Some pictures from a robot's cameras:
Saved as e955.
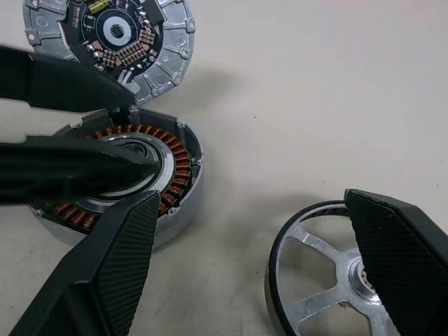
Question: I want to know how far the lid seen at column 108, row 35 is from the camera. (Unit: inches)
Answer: 6.2

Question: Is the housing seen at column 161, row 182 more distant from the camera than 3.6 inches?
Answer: yes

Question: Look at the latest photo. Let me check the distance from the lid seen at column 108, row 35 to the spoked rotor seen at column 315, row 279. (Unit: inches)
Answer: 6.9

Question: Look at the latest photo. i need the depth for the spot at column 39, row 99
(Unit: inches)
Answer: 4.7

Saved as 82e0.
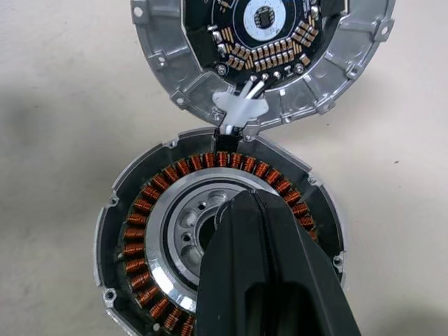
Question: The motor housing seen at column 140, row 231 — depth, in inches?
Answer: 4.1

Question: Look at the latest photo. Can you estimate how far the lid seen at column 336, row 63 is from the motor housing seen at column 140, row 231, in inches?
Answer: 3.9

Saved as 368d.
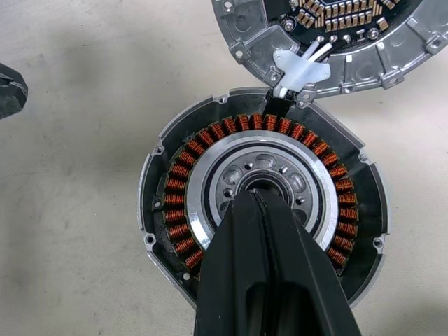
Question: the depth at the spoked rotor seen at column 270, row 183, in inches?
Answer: 4.2

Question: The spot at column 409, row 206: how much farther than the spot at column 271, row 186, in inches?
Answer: 1.0

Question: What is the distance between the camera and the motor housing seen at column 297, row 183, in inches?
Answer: 4.2

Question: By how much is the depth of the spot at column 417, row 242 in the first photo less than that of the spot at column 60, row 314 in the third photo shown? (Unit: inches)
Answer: 1.6

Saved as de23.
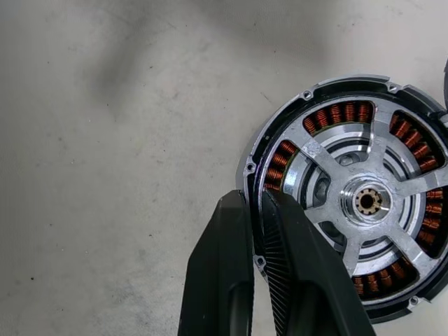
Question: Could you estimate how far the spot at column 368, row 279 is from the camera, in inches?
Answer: 4.0

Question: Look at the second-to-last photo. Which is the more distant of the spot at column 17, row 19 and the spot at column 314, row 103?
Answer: spot at column 17, row 19

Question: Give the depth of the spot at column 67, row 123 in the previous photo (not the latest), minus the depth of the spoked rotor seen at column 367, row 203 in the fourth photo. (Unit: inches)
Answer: 1.5

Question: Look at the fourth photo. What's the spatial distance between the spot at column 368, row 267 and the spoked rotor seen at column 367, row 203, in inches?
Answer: 1.1

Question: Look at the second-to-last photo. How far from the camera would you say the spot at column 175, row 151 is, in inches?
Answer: 4.4

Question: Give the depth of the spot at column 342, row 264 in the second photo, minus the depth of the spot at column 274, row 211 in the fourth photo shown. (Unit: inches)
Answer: 0.9

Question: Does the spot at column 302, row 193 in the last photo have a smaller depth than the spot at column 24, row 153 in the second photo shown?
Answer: yes

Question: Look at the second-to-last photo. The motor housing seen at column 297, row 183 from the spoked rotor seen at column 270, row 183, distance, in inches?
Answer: 0.4

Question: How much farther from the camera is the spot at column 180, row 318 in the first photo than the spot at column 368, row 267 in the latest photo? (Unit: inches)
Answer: 0.8

